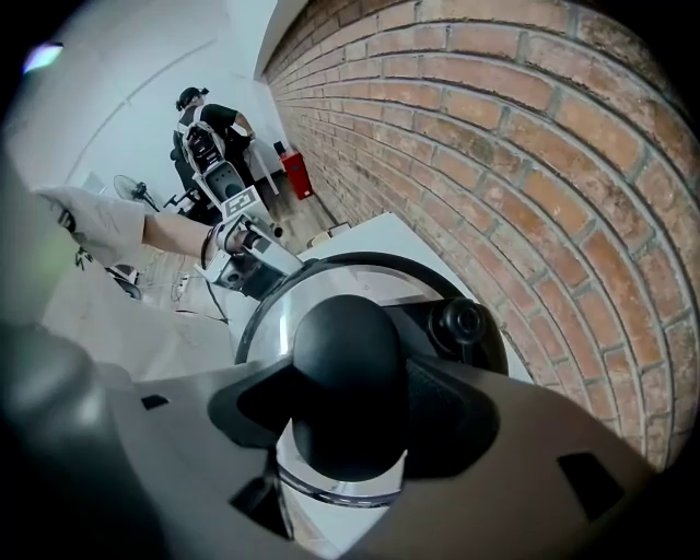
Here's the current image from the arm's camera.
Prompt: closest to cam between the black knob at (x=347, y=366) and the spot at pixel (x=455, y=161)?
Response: black knob at (x=347, y=366)

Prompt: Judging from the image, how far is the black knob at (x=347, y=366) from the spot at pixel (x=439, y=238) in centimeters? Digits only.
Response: 41.9

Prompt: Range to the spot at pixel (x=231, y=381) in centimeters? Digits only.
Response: 5.9

